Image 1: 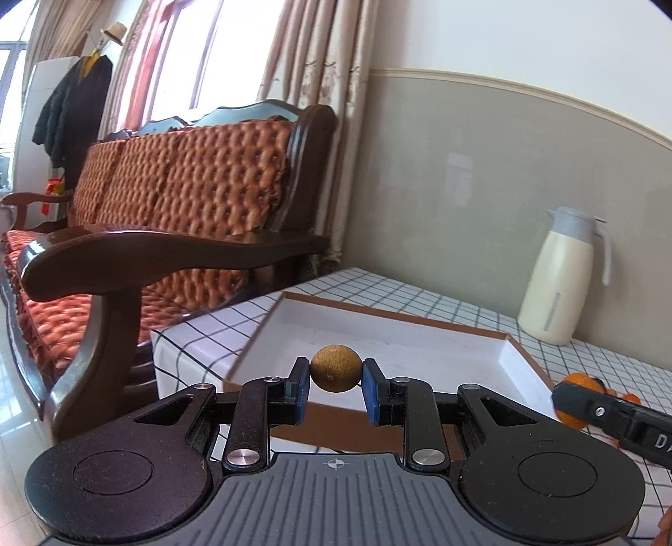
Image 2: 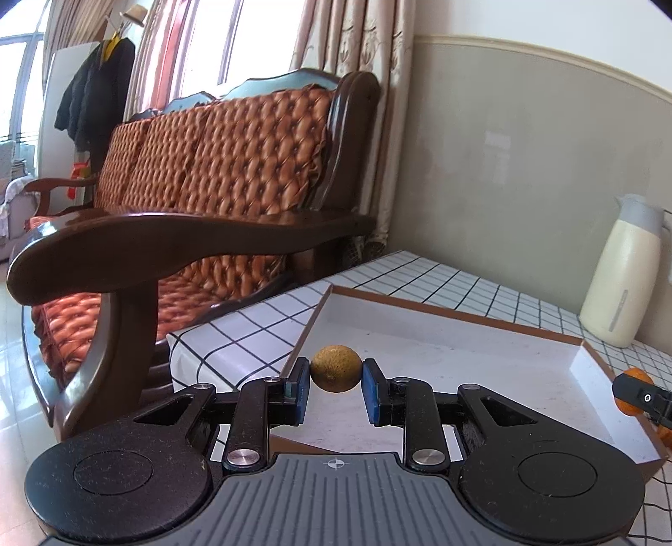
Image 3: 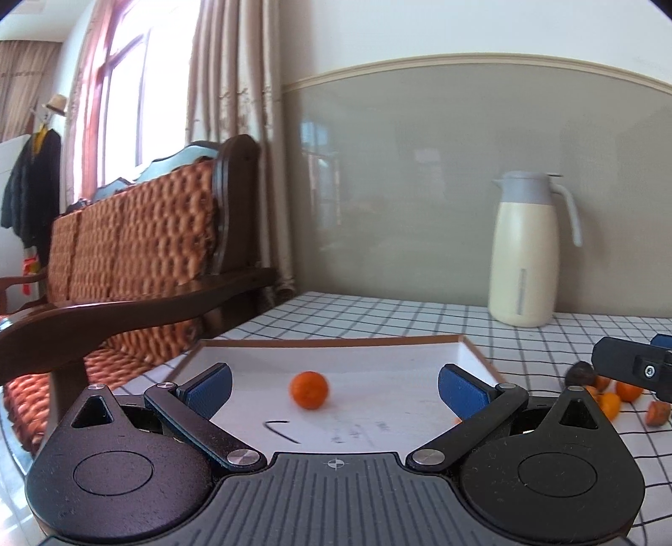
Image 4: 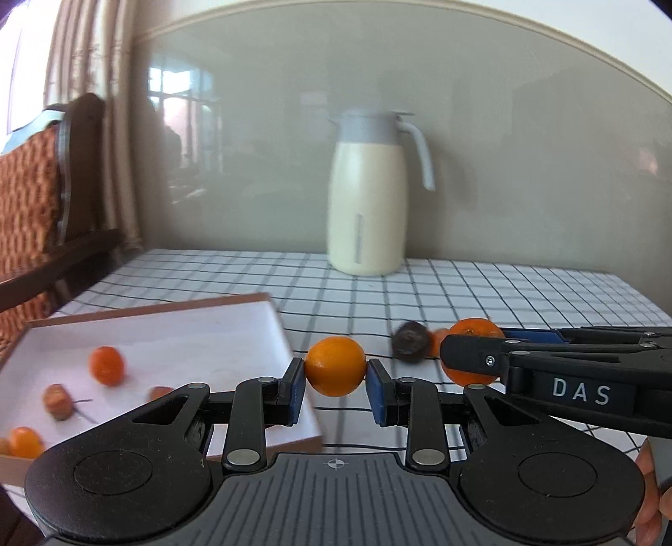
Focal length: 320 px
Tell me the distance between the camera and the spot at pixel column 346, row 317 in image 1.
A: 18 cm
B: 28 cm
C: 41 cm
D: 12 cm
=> C
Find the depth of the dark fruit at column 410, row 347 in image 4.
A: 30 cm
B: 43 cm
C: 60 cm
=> A
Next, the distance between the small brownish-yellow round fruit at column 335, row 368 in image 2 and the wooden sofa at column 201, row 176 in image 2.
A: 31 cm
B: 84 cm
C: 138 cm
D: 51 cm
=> B
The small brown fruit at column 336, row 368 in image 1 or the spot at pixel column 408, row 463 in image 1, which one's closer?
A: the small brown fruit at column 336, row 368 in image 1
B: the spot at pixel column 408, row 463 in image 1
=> B
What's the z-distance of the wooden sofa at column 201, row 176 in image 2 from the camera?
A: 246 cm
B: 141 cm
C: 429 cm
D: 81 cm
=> D
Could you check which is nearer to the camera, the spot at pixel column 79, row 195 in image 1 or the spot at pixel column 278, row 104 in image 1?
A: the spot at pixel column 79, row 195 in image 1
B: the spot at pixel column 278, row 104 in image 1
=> B
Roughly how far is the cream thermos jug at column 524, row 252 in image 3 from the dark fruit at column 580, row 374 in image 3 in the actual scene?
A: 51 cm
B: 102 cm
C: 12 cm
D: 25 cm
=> D
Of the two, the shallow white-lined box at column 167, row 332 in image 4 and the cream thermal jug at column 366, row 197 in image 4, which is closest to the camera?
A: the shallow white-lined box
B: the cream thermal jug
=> A
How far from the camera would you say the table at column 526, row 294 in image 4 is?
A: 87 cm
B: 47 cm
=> B
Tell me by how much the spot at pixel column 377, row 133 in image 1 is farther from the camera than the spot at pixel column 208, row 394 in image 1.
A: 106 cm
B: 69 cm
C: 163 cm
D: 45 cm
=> B
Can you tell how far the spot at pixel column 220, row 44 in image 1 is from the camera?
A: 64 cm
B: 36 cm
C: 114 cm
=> C
